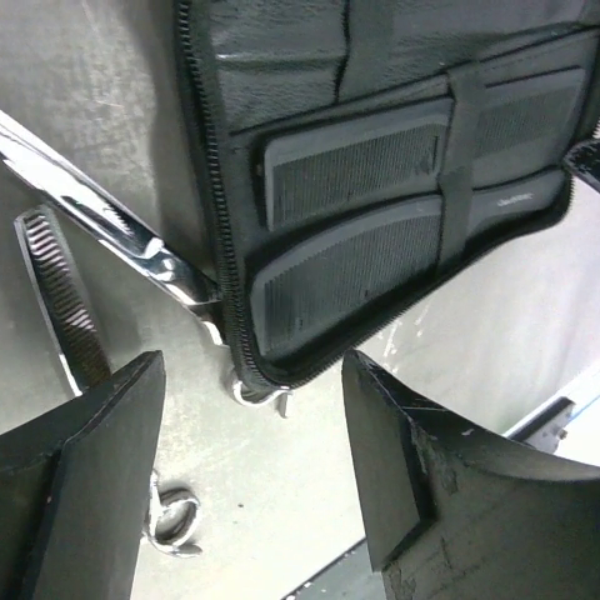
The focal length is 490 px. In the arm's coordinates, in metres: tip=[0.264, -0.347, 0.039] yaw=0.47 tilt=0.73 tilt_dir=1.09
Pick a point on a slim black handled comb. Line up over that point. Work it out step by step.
Slim black handled comb: pixel (65, 300)
Where the gripper would land: (243, 356)
Offset right in the image: about -0.046 m
Offset up in the image: about 0.027 m
Image right, in the arm's axes = (cos(yaw), sin(yaw)) = (cos(0.47), sin(0.47)) = (0.892, 0.453)
Image up, in the arm's axes = (-sin(yaw), cos(yaw)) = (-0.453, 0.892)
Move = offset right * image right + offset up * image up = -0.046 * (0.892, 0.453) + 0.027 * (-0.453, 0.892) = (-0.053, 0.003) m
Target = tip + move = (0.264, -0.347) + (-0.053, 0.003) = (0.211, -0.344) m
Length of the move = sqrt((-0.053)^2 + 0.003^2) = 0.053 m
Lined up before moving (within 0.02 m)? 0.053 >= 0.02, so no
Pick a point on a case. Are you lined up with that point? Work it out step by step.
Case: pixel (280, 75)
Where the gripper would land: (243, 356)
Offset right in the image: about 0.018 m
Offset up in the image: about 0.079 m
Image right, in the arm's axes = (cos(yaw), sin(yaw)) = (cos(0.47), sin(0.47)) = (0.892, 0.453)
Image up, in the arm's axes = (-sin(yaw), cos(yaw)) = (-0.453, 0.892)
Move = offset right * image right + offset up * image up = 0.018 * (0.892, 0.453) + 0.079 * (-0.453, 0.892) = (-0.020, 0.079) m
Target = tip + move = (0.264, -0.347) + (-0.020, 0.079) = (0.244, -0.268) m
Length of the move = sqrt((-0.020)^2 + 0.079^2) = 0.081 m
Lined up (within 0.02 m)? 0.081 >= 0.02, so no
